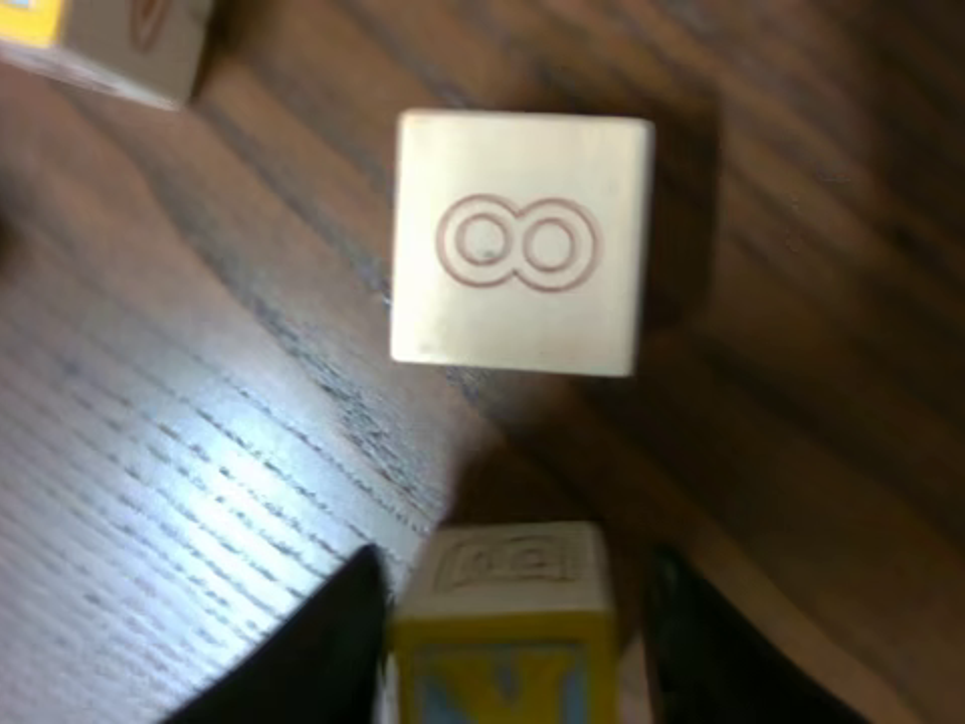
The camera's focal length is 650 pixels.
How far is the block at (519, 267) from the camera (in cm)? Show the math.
Physical span ≈ 3.0 cm
Edges: (515, 369), (526, 116)
Span in the image = √((526 − 515)² + (369 − 116)²) = 253 px
Distance = focal length × physical span / span in the image = 650 × 3.0 / 253 = 7.7 cm
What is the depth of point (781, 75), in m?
0.101
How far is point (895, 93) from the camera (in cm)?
10.0
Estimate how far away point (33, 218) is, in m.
0.112
